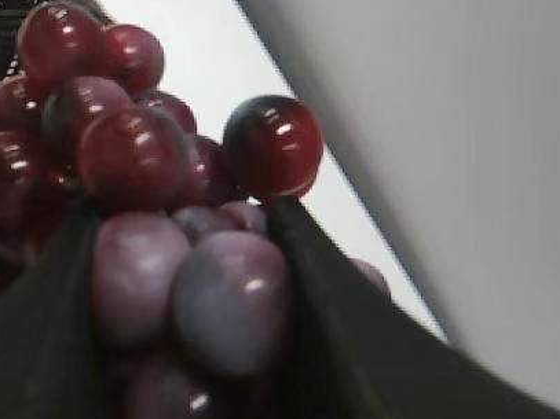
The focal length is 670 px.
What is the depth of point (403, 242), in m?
0.404
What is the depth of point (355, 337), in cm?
7.6
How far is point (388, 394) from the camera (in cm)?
6.5
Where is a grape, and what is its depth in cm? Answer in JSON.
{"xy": [231, 293], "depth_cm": 8.7}
